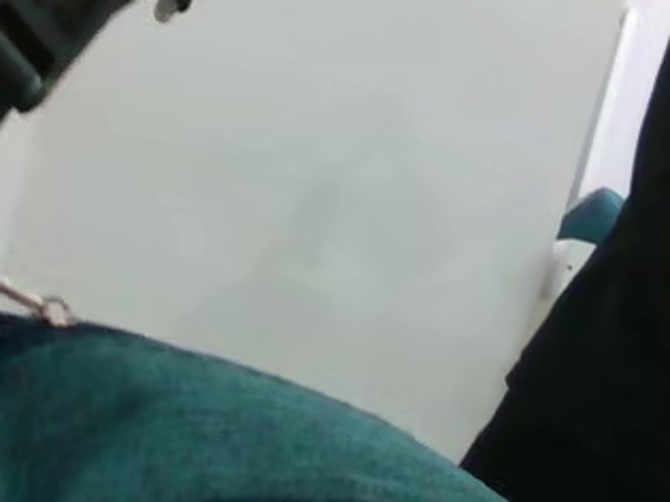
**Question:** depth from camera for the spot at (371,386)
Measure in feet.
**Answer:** 5.0 feet.

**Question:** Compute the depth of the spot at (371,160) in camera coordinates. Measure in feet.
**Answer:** 5.0 feet.

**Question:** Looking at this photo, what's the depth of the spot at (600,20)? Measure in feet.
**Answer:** 5.1 feet.

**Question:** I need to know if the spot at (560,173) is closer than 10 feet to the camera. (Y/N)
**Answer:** Y.

